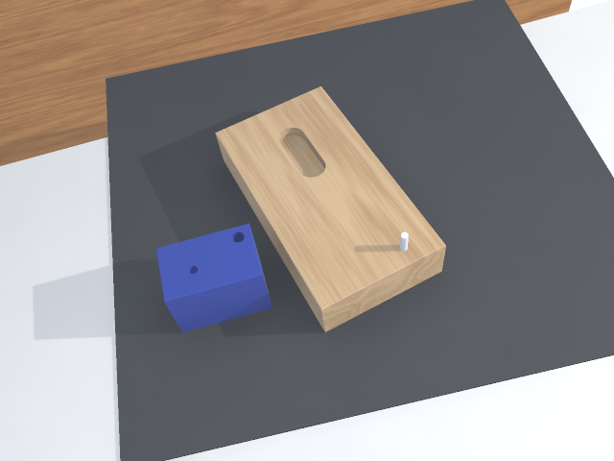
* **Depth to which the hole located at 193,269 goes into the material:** 4 millimeters
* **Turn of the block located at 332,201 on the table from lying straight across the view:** 63°
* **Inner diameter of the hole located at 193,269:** 7 millimeters
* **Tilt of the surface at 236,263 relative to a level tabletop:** 0°
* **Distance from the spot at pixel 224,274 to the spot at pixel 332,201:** 105 millimeters
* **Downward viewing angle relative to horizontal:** 56°
